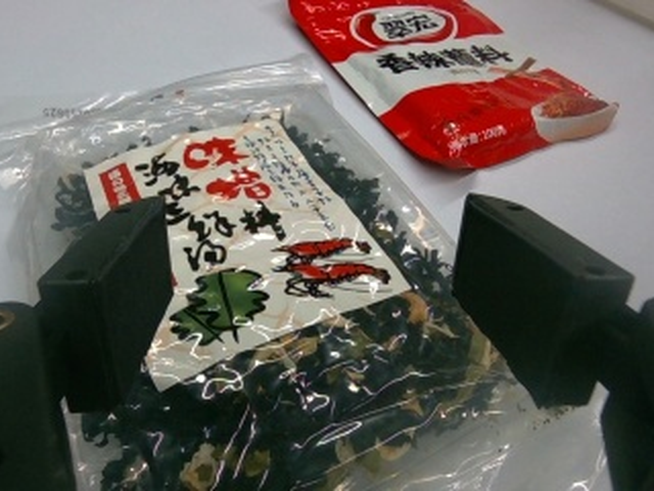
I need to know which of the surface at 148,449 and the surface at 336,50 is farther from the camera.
surface at 336,50
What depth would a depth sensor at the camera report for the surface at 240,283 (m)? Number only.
0.157
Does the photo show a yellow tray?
No
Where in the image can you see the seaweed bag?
262,338
